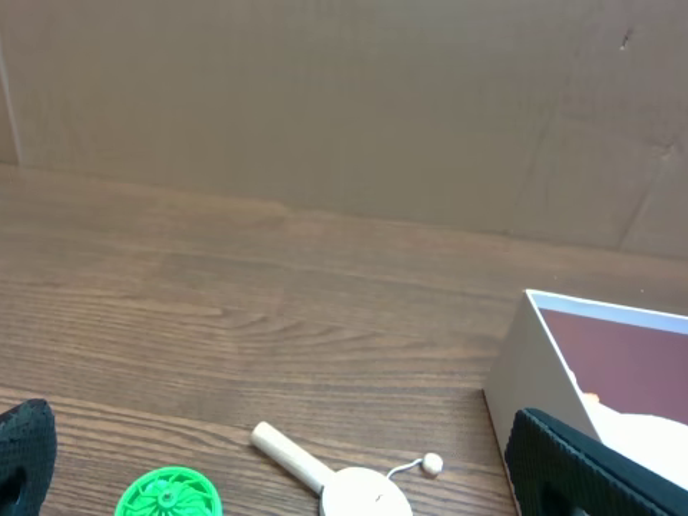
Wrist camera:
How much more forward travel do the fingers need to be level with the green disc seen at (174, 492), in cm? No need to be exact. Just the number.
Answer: 9
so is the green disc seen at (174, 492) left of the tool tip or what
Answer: yes
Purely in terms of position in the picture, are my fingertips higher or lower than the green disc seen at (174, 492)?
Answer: higher
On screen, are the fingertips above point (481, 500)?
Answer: yes
